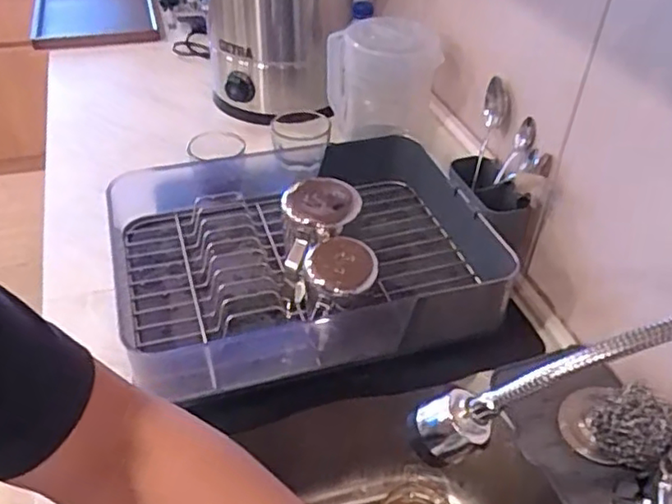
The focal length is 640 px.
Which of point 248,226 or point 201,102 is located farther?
point 201,102

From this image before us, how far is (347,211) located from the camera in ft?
2.287

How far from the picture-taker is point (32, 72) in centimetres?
213.4

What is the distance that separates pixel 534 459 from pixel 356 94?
645 millimetres

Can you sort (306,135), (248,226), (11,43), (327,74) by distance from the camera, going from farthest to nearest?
(11,43) > (327,74) > (306,135) > (248,226)

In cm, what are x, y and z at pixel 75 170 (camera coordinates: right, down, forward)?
(-43.3, -13.6, 105.7)

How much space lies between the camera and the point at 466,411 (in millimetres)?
464

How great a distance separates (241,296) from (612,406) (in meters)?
0.397

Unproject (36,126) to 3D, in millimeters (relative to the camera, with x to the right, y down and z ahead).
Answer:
(-1025, -432, 2183)

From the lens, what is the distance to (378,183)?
0.922 metres

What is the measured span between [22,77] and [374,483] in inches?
74.85

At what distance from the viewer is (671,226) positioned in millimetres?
609

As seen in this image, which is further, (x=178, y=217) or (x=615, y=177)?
(x=178, y=217)

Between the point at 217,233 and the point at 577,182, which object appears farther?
the point at 217,233

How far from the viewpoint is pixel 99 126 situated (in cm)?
112.6

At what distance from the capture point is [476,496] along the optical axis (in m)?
0.800

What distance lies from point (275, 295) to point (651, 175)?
40.6cm

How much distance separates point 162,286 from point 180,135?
0.391 m

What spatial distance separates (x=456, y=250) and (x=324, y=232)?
0.682 ft

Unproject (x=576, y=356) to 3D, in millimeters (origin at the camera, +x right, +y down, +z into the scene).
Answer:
(161, 70, 426)

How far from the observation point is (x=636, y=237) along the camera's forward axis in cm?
64.5

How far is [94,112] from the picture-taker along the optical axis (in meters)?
1.159

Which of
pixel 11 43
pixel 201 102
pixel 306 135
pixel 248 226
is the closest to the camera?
pixel 248 226
